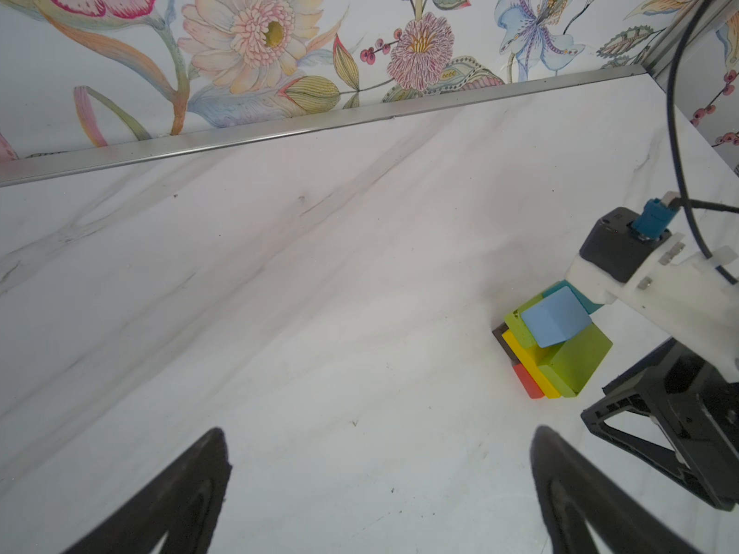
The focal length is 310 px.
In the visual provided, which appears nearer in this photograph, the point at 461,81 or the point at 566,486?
the point at 566,486

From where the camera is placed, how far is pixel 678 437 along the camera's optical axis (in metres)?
0.157

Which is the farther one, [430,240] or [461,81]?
[461,81]

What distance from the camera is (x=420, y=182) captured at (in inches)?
13.54

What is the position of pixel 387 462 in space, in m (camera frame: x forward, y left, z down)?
(0.243, -0.014, 0.134)

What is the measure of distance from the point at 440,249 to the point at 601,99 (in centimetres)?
37.3

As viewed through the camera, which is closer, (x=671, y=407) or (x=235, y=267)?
(x=671, y=407)

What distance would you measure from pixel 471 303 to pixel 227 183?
263mm

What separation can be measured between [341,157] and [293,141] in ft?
0.178

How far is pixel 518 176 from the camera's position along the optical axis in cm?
36.7

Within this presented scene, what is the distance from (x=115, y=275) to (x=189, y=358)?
0.094m

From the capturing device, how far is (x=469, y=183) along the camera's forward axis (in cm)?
35.3

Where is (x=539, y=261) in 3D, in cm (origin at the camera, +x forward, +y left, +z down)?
(32.7, -18.3, -1.6)

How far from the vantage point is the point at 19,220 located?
27.5cm

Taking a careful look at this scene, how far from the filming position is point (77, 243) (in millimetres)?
274

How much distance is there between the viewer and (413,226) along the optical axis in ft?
1.057

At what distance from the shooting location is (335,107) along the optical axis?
0.394 metres
